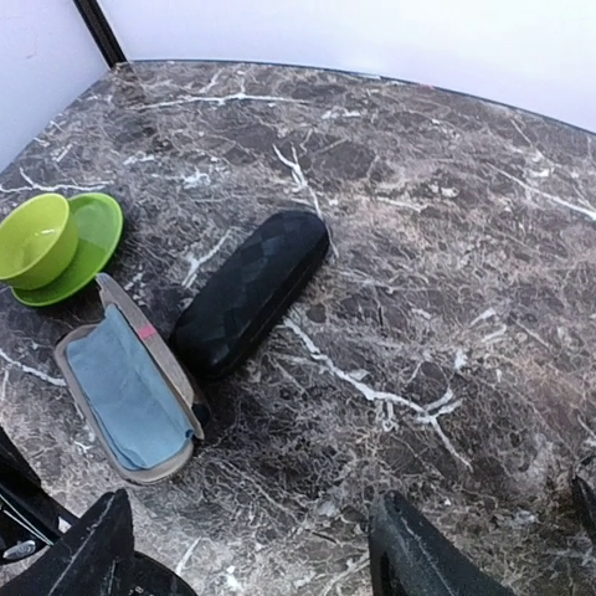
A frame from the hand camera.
1. what sideways move puts the gripper in line with the black case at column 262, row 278?
Maybe 0.8 cm right.
2. Before grasping the green plate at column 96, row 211, does the gripper need to go left?
Yes.
3. What direction, left or right, puts the gripper in line with the light blue cloth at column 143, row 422?
left
4. Report the distance the light blue cloth lies ahead of the fingertips along the gripper's heading.
Estimated 16.9 cm.
5. What distance separates the green bowl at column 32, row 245 from the camera?
The camera is 43.8 cm from the green bowl.
6. What forward advance puts the fingertips level with the black case?
22.5 cm along the approach axis.
